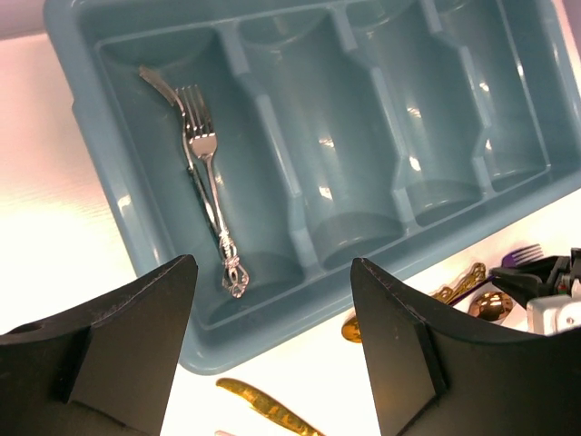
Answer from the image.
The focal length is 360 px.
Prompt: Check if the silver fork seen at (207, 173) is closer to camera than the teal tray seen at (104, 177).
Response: no

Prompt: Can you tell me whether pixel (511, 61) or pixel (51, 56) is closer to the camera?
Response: pixel (51, 56)

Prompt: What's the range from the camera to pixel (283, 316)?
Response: about 0.284 metres

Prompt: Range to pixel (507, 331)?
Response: about 0.073 metres

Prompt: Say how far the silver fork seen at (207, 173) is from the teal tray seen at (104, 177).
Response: about 0.109 metres

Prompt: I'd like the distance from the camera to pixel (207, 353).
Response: about 0.259 metres

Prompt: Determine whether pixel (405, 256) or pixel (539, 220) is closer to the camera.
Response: pixel (405, 256)

